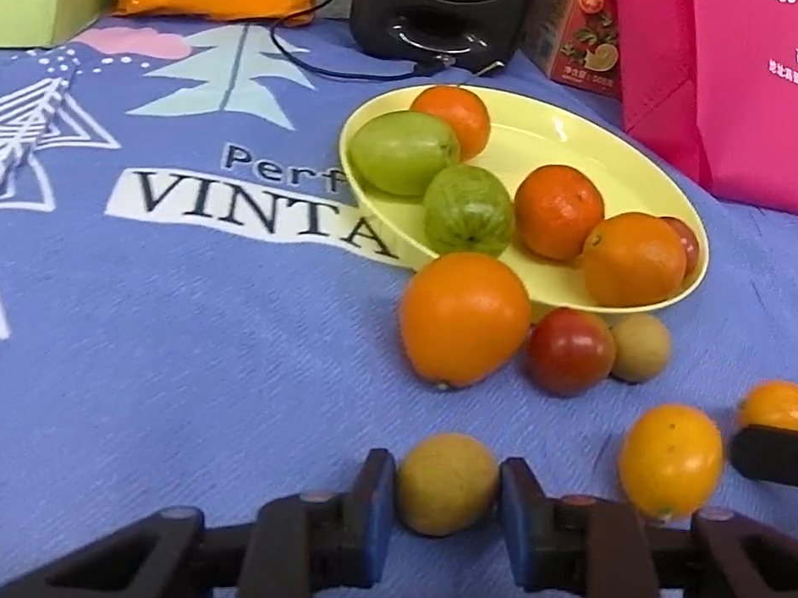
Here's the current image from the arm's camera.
**the red fruit seen at (571,346) how wide
Answer in centimeters. A rough figure will do.**
Probably around 3 cm.

**Who is nearer to the camera, the yellow plate or the red fruit seen at (571,346)?**
The red fruit, it seems.

